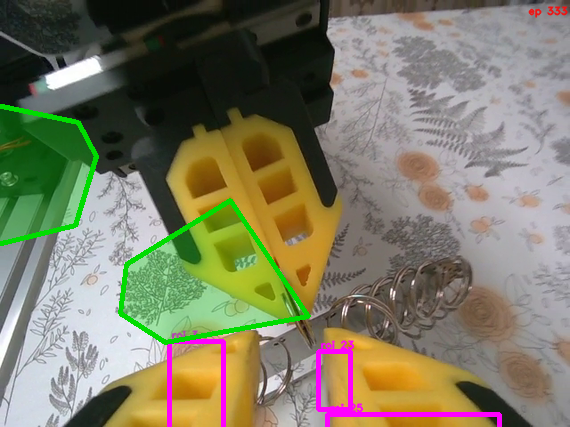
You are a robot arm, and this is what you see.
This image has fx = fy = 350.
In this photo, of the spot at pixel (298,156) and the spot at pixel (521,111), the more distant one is the spot at pixel (521,111).
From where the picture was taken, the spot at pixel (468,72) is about 0.44 m away.
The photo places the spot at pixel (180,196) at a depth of 0.10 m.
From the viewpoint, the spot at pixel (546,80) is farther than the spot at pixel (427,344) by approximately 0.21 m.
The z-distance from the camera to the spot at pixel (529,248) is 0.27 m.
